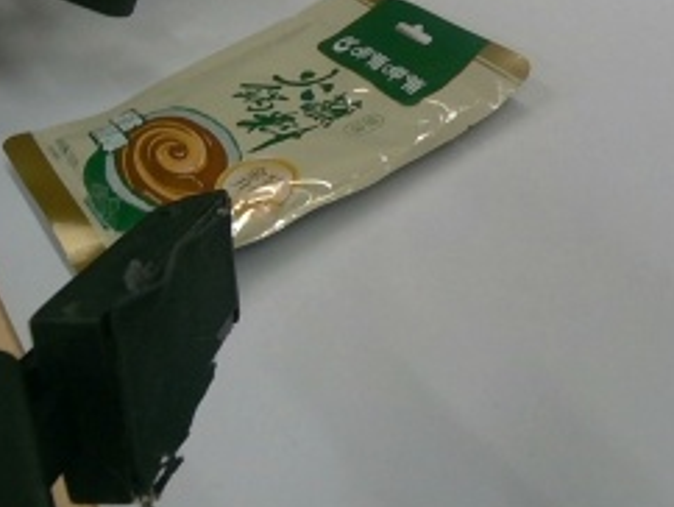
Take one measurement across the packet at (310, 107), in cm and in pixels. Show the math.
Actual size ≈ 18.3 cm
Opposite edges: (54, 225), (472, 34)
Size in pixels = √((472 − 54)² + (225 − 34)²) = 460 px
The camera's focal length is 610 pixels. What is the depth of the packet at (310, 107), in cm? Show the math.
Depth = focal length × actual size ÷ size in pixels = 610 × 18.3 ÷ 460 = 24.3 cm
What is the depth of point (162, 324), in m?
0.071
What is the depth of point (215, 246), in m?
0.085
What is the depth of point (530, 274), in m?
0.203
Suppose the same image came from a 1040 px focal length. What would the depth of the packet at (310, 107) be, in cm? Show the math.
Depth = focal length × actual size ÷ size in pixels = 1040 × 18.3 ÷ 460 = 41.4 cm
